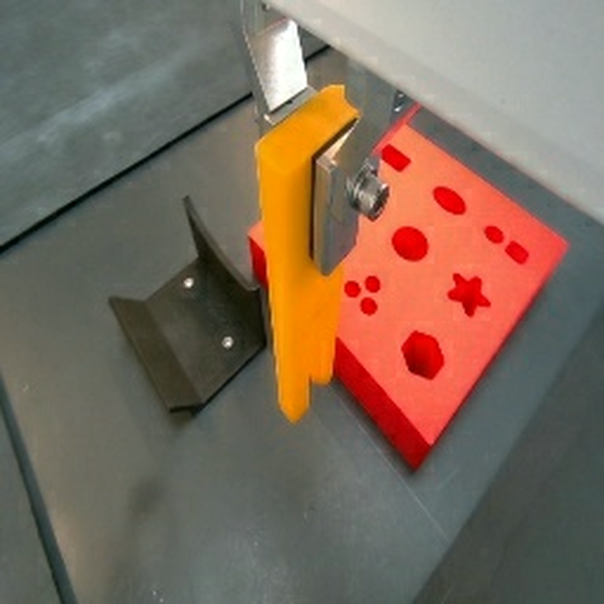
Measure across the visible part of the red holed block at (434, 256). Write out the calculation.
Physical size ≈ 23.0 cm
Opposite edges: (347, 385), (484, 184)
Apparent size = √((484 - 347)² + (385 - 184)²) = 243 px
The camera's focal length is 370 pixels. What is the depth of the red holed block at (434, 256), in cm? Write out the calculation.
Depth = focal length × physical size / apparent size = 370 × 23.0 / 243 = 35.0 cm
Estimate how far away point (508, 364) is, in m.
0.362
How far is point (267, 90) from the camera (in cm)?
12.5
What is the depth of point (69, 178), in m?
0.467
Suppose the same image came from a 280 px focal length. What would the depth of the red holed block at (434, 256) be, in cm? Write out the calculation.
Depth = focal length × physical size / apparent size = 280 × 23.0 / 243 = 26.5 cm
